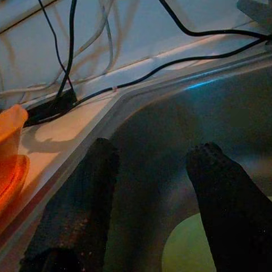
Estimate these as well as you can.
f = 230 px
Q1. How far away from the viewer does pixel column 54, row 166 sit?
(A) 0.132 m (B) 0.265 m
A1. B

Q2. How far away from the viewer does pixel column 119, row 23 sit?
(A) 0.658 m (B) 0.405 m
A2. B

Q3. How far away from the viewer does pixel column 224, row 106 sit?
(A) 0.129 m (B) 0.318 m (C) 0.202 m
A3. B

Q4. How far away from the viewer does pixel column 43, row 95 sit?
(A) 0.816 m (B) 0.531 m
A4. B

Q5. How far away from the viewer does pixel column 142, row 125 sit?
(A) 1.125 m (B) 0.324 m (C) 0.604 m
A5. B

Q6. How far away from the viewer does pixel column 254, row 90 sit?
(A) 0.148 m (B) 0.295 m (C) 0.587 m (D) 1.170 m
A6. B

